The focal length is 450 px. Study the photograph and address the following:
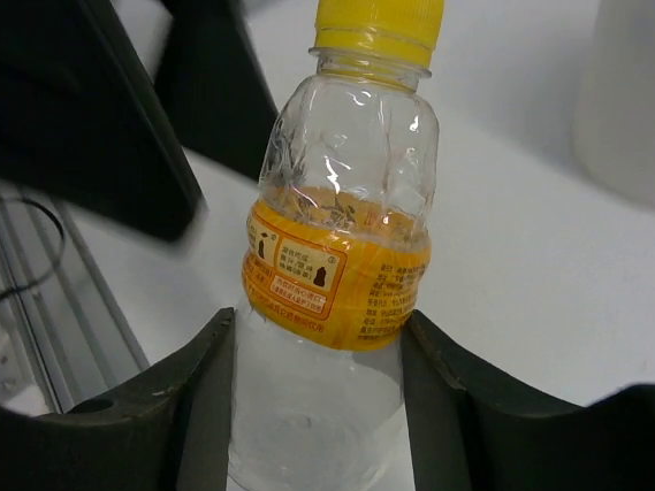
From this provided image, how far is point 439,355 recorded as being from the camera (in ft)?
0.333

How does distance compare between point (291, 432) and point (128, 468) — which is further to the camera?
point (291, 432)

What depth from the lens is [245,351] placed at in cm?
13.5

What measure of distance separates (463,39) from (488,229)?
11.38 inches

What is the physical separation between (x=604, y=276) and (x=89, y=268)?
45.3 cm

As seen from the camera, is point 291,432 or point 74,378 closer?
point 291,432

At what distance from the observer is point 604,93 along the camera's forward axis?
0.322 metres

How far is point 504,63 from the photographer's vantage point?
50.4cm

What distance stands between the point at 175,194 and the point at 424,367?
68mm

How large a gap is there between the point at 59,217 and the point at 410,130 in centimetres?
48.4

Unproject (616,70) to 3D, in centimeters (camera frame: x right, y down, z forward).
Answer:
(19.5, -11.8, 30.4)

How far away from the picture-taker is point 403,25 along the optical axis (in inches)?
4.60

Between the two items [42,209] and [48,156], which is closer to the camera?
[48,156]

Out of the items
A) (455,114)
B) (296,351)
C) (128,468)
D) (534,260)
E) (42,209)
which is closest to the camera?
(128,468)

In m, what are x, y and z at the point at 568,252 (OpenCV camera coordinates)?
(0.189, 0.005, 0.354)

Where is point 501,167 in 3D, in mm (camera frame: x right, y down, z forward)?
(160, -72, 417)

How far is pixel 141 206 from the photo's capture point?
10.0 cm

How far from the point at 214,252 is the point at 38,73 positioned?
13.04 inches

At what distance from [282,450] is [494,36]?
0.547m

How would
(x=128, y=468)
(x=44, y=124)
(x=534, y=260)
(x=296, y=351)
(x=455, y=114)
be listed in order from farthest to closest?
(x=455, y=114), (x=534, y=260), (x=296, y=351), (x=44, y=124), (x=128, y=468)

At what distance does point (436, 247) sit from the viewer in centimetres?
37.8

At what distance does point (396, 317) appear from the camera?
0.422 ft

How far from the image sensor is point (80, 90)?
96 mm
